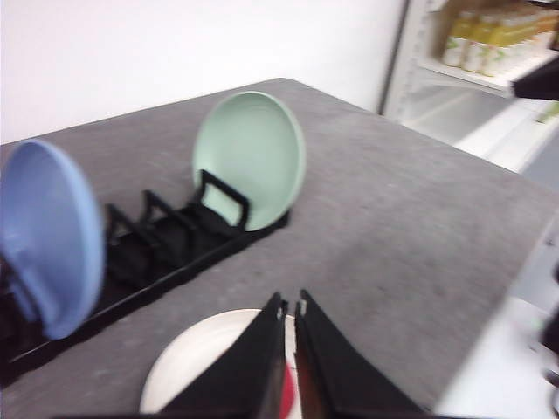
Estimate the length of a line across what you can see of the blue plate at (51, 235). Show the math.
Actual size ≈ 19.3 cm
Edges: (51, 145), (51, 338)
Size in the image = 338 - 145 = 193 px
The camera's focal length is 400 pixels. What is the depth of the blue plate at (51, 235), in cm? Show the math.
Depth = focal length · actual size / size in the image = 400 · 19.3 / 193 = 40.0 cm
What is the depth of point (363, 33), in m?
1.40
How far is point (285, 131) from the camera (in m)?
0.55
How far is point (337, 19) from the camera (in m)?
1.26
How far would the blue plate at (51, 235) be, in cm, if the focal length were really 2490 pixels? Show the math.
Depth = focal length · actual size / size in the image = 2490 · 19.3 / 193 = 249.0 cm
